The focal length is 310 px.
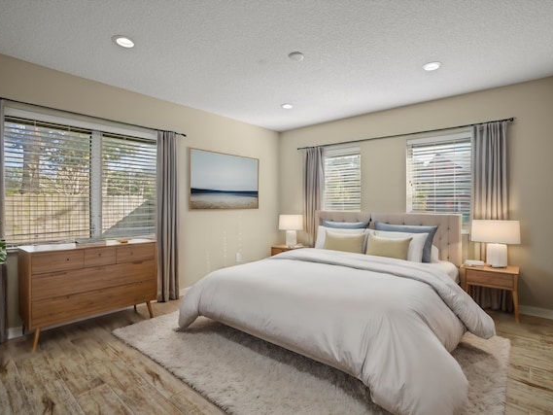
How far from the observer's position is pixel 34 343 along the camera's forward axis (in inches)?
108

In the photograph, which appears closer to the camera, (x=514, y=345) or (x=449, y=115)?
(x=514, y=345)

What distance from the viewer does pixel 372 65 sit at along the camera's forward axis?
10.2 feet

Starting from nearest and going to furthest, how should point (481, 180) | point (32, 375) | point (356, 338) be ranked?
1. point (356, 338)
2. point (32, 375)
3. point (481, 180)

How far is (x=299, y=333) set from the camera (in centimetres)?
222

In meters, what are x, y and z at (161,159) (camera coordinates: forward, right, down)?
(4.11, -1.49, -0.62)

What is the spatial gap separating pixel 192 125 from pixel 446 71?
127 inches

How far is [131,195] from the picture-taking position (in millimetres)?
3964

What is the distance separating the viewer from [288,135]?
5.79m

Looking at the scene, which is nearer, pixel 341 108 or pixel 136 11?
pixel 136 11

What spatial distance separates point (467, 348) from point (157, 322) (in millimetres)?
2971

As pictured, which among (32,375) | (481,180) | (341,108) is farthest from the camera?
(341,108)

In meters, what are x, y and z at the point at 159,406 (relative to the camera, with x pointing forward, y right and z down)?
(1.98, -0.73, 1.25)

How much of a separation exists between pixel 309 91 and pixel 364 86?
655 mm

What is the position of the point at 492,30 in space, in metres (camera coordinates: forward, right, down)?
(2.48, 1.72, -1.41)

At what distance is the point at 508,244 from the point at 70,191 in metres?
4.87

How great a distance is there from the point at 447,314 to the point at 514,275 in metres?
1.51

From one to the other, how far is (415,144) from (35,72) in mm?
4482

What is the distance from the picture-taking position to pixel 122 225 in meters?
3.88

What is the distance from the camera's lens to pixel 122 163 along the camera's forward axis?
12.8 feet

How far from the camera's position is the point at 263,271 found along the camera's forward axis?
2.93 metres

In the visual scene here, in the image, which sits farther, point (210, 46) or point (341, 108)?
point (341, 108)

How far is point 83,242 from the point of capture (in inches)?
131
